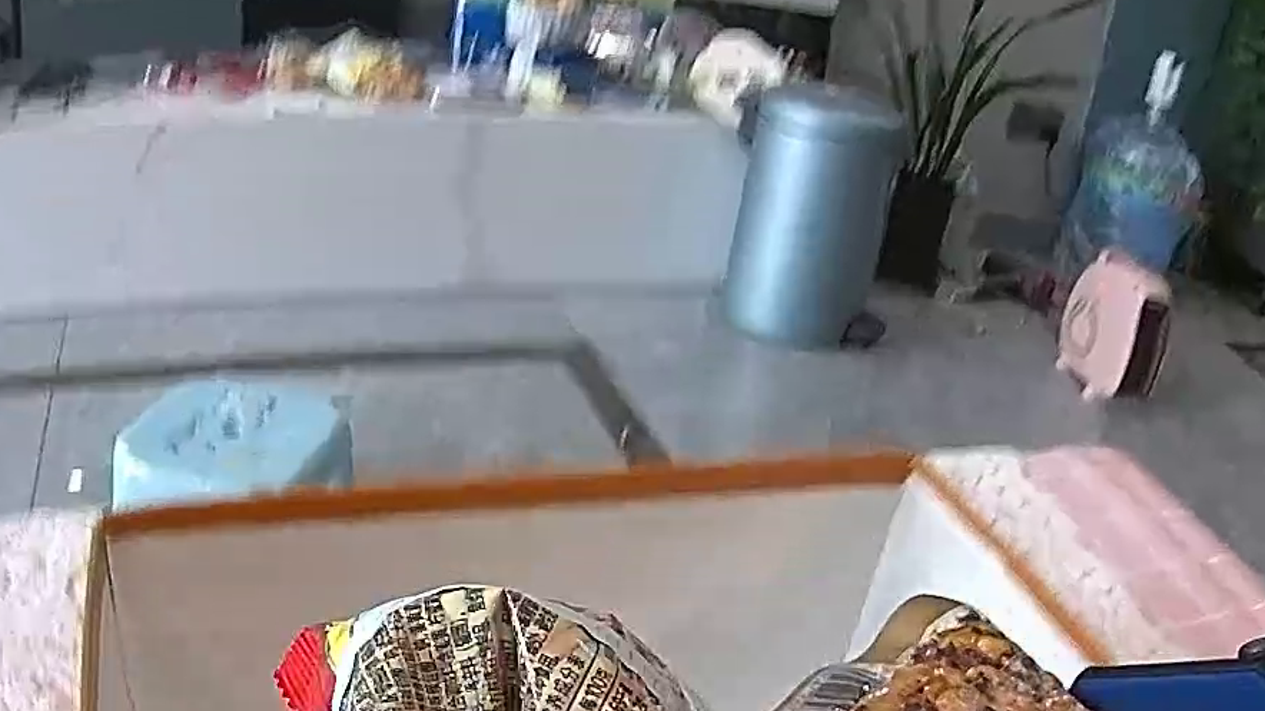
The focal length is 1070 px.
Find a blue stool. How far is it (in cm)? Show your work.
Location: (218, 439)
Opposite edges: (113, 450), (348, 425)
Apparent span = √((348 - 113)² + (450 - 425)²) = 236 px
Physical span ≈ 23.8 cm
Depth = focal length · physical span / apparent span = 1070 · 23.8 / 236 = 107.9 cm
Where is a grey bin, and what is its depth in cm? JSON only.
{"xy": [822, 149], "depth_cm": 151.8}
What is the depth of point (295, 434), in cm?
104.9
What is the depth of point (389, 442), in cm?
134.4
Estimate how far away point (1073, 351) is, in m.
1.728
